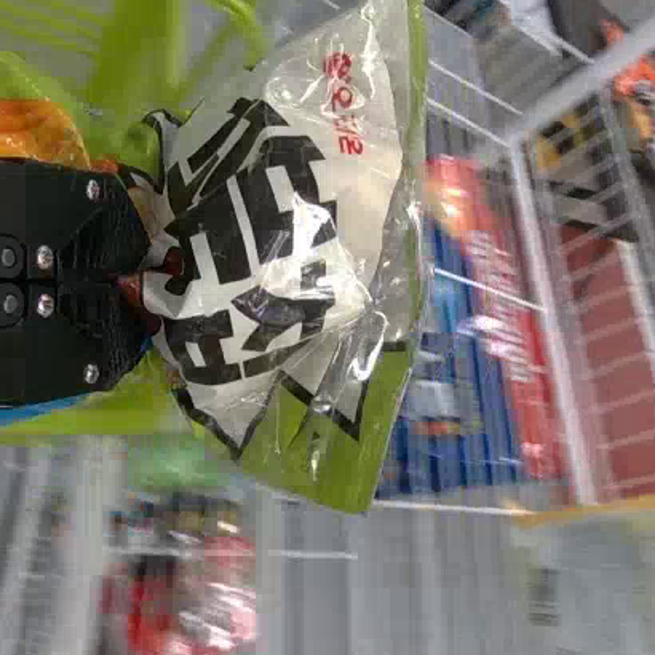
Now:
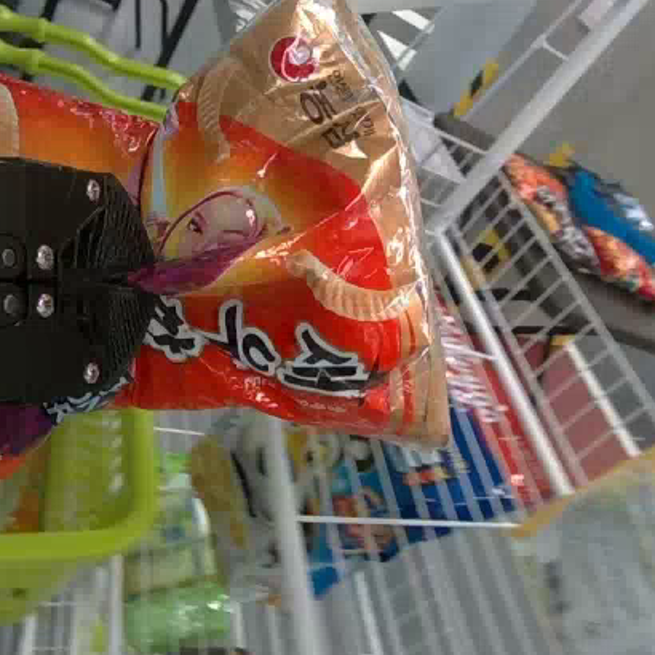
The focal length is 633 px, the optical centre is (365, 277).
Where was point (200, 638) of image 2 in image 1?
[195, 486]
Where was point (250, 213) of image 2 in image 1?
moved
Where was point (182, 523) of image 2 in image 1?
hidden
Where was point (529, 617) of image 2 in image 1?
[507, 613]
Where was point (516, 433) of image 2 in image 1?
[544, 398]
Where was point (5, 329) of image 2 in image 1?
on the gripper
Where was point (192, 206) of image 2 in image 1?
moved
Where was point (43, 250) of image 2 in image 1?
on the gripper
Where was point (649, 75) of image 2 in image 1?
out of view
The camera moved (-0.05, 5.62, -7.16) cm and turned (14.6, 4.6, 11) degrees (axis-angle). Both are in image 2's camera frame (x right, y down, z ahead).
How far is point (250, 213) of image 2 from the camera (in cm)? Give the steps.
Same point in image 1: it moved, so can't triangulate
Depth ≈ 17.5 cm
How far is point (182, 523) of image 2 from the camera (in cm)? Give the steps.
Same point in image 1: hidden, so can't triangulate
Depth ≈ 80.1 cm
